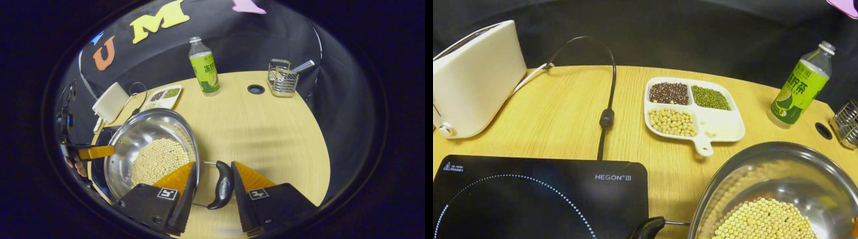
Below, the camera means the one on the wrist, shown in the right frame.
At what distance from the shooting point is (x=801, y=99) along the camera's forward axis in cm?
29.4

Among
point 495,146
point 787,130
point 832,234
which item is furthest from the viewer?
point 787,130

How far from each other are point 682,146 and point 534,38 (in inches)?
19.13

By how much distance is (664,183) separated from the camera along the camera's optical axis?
0.776 ft

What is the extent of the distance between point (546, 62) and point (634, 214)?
1.725ft

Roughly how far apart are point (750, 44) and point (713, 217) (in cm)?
53.1

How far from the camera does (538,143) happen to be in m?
0.274

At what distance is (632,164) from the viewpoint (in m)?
0.193

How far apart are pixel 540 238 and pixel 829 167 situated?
32.0 cm

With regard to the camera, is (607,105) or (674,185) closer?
(674,185)

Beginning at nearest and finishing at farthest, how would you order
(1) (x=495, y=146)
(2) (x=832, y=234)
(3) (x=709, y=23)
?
(2) (x=832, y=234) < (1) (x=495, y=146) < (3) (x=709, y=23)

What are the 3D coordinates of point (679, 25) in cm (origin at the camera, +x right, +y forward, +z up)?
(7.5, 46.7, 27.4)

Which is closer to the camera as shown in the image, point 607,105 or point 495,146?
point 495,146

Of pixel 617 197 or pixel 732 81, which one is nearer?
pixel 617 197

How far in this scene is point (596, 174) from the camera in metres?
0.181

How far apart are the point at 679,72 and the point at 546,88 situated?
11.52 inches

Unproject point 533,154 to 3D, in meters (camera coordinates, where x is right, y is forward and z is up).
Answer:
(-0.157, 0.257, -0.047)

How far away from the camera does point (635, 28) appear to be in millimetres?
467

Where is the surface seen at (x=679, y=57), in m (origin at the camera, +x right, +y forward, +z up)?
(0.086, 0.536, 0.195)

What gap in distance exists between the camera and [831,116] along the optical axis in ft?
1.382

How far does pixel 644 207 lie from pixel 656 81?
29.5 cm

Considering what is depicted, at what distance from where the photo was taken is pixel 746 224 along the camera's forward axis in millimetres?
176

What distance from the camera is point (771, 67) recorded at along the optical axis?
0.540m
